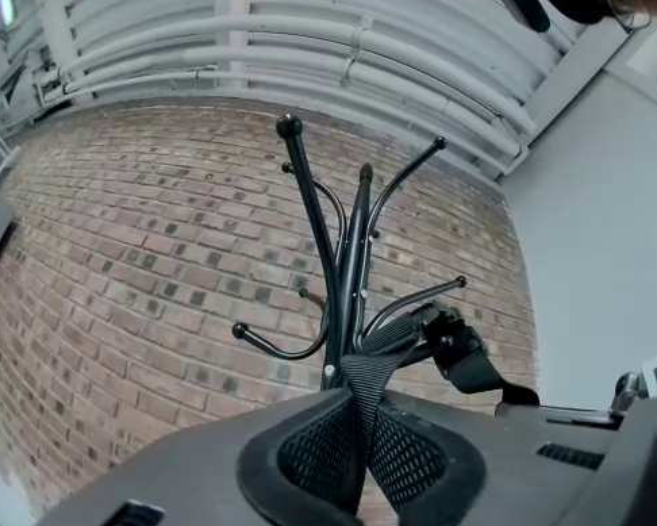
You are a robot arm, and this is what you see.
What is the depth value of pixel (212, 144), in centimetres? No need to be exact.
77 centimetres
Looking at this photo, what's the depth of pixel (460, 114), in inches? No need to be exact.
31 inches
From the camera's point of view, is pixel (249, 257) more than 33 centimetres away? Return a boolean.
true
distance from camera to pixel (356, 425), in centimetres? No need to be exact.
9 centimetres
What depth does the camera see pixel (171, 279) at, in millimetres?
499 millimetres
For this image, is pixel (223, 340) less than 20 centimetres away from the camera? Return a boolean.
false
